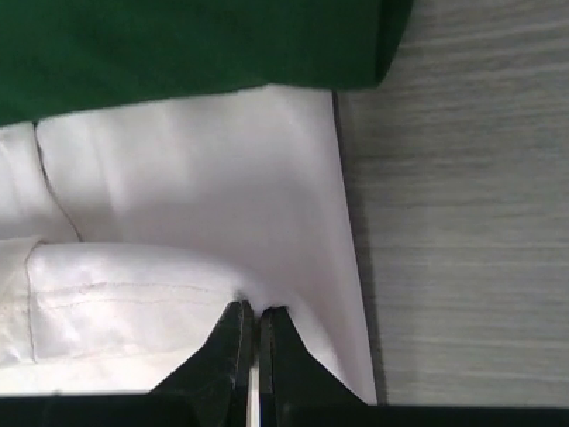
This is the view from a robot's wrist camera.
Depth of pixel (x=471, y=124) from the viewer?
approx. 17.3 cm

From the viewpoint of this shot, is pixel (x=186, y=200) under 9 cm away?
nope

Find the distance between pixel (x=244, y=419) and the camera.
approx. 7.0 cm

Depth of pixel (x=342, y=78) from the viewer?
approx. 16.9 cm

